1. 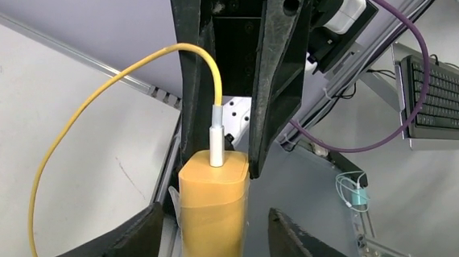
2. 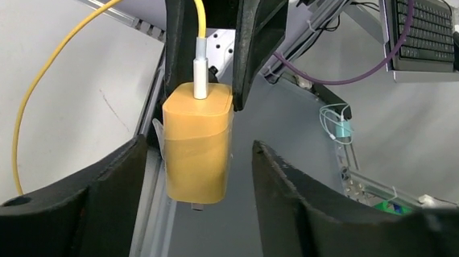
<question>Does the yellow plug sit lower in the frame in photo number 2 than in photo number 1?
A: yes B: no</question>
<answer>B</answer>
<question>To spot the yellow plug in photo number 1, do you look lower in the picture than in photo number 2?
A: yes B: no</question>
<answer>A</answer>
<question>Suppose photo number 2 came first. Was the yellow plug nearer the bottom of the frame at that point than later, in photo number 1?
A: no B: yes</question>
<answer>A</answer>
